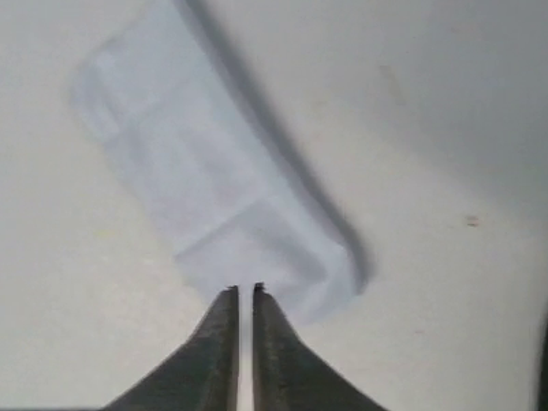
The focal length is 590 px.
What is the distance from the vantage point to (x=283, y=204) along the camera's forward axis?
23.2 centimetres

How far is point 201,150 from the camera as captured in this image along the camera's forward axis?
0.24 metres

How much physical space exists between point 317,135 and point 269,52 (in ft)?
0.12

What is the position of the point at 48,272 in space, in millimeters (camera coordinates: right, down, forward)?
(-102, 30, 261)

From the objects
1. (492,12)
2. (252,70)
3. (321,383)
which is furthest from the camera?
(252,70)

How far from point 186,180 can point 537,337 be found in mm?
147

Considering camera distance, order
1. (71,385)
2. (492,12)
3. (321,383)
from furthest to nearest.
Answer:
(71,385), (492,12), (321,383)

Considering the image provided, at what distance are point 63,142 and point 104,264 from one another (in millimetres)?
55

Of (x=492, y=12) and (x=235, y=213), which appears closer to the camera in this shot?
(x=492, y=12)

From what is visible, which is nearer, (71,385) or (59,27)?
(59,27)

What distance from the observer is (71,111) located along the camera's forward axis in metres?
0.25

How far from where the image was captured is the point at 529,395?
22.0 centimetres

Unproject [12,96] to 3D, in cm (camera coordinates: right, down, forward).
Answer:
(-11.3, -4.7, 25.4)

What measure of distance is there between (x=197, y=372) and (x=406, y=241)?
14.7 centimetres

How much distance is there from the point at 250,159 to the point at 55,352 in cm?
13.1

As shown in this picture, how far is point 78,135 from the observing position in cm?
24.9

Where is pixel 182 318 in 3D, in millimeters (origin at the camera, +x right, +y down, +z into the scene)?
(-39, 49, 249)

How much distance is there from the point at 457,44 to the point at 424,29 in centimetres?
1.3

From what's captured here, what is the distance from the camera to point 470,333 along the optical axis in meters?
0.22

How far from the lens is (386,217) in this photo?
0.22m

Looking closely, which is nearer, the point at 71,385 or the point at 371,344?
the point at 371,344

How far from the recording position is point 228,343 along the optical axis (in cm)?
10.5

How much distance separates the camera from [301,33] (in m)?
0.22
